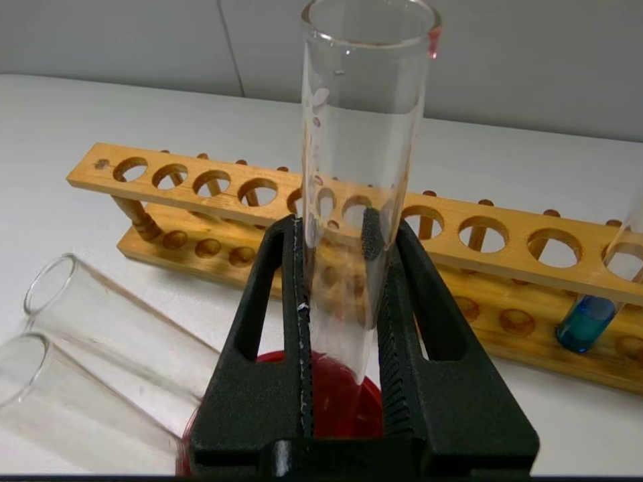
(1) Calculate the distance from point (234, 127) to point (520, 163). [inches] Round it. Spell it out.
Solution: Ten inches
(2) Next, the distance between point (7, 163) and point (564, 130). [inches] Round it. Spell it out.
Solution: Twenty-one inches
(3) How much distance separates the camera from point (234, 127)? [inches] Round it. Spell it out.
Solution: Seventeen inches
